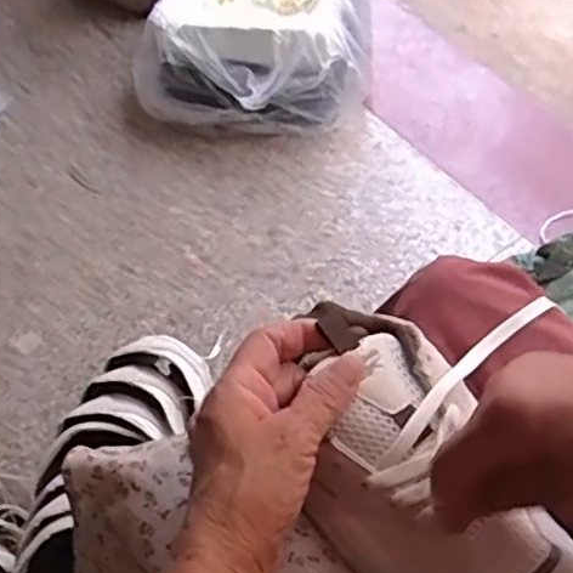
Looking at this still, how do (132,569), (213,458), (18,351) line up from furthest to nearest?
(18,351) > (132,569) > (213,458)

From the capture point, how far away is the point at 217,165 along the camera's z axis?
1.16 metres

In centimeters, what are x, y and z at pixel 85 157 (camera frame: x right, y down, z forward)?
(-30.1, -18.9, 119.0)

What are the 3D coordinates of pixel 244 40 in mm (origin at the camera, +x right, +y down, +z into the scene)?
(-55, -339, 1108)

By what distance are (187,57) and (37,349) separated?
461mm

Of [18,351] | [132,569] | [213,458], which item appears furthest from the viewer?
[18,351]

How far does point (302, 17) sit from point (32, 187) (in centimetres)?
46.4

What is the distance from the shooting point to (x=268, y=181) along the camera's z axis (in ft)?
3.69

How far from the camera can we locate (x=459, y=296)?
45.4 cm

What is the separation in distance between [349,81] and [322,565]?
855mm

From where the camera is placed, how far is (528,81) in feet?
4.36

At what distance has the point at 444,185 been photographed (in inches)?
44.05

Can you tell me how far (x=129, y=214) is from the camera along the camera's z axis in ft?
3.66

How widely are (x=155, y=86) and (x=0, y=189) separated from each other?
0.28 meters

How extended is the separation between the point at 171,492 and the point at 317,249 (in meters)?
0.69

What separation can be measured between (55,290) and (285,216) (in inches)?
13.07

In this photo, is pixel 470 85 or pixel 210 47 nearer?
pixel 210 47

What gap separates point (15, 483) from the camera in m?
0.80

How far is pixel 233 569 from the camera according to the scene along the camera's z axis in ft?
0.96

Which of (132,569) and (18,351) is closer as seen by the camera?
(132,569)

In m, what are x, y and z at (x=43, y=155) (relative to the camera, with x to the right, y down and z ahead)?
(-0.365, -0.191, 1.196)

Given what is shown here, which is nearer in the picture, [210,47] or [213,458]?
[213,458]

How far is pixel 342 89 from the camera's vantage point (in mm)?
1095
